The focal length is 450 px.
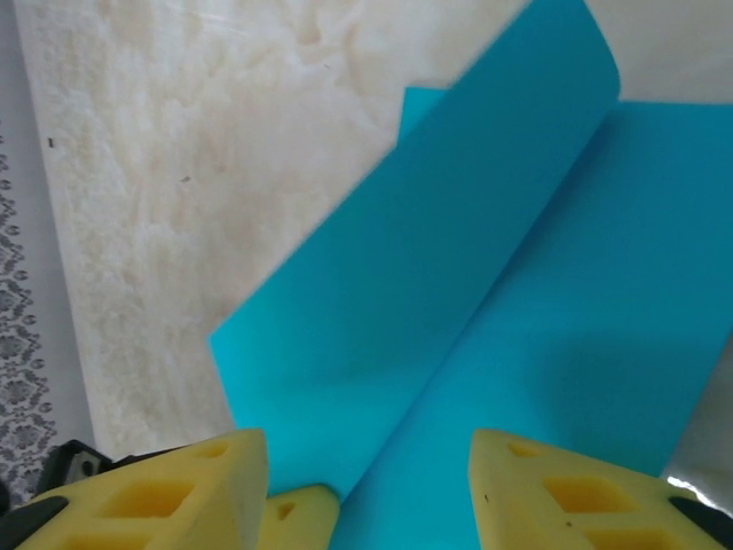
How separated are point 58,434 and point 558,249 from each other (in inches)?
27.42

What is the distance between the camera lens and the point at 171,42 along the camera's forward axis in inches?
9.36

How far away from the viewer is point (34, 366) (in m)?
0.577

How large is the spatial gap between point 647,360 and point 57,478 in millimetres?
196

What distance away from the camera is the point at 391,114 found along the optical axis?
0.443 feet

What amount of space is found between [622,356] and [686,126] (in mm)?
47

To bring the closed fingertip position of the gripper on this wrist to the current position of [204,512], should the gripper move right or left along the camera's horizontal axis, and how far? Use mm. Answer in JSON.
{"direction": "left", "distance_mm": 23}

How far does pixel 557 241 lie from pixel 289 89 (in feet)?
0.385

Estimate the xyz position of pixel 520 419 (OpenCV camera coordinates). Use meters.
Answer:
(0.039, 0.036, 0.115)

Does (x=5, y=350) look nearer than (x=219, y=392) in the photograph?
No

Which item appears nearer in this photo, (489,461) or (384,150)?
(489,461)

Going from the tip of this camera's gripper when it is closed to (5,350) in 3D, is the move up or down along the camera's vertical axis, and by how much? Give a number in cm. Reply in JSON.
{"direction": "down", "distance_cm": 5.3}

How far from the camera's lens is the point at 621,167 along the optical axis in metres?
0.092

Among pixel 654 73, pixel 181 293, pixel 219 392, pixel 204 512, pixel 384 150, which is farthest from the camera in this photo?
pixel 181 293

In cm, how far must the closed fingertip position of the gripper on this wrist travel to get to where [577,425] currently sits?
5.0

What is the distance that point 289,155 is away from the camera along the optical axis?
17.5cm

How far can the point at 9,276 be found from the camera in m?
0.562

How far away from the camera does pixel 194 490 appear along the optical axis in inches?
2.61

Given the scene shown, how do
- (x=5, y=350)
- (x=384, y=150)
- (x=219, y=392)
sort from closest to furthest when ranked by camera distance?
1. (x=384, y=150)
2. (x=219, y=392)
3. (x=5, y=350)

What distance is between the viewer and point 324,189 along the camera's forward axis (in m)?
0.162

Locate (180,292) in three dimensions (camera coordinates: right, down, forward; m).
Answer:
(-0.116, 0.008, 0.279)

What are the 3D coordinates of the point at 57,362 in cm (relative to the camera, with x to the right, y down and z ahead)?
(-40.9, 10.9, 58.9)

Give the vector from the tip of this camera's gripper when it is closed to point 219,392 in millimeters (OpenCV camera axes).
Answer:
(-85, 29, 164)

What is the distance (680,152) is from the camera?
84mm

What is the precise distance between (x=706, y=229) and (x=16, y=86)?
718 millimetres

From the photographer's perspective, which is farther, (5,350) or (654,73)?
(5,350)

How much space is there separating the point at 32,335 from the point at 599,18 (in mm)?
693
